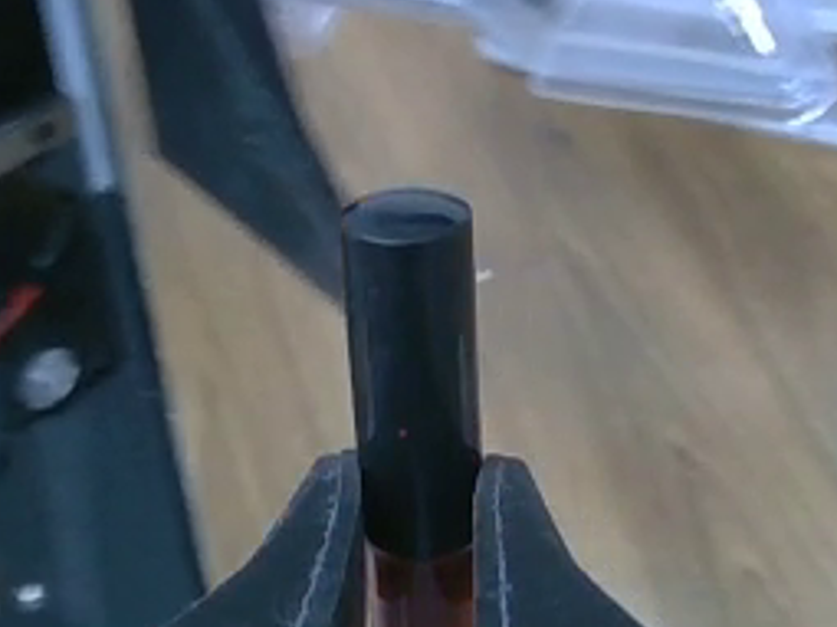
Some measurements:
The actual length of the black cap is close to 39 mm.
To fit around the black cap, the fingers should spread 13 mm.
The distance between the camera and the black cap comes out to 126 mm.
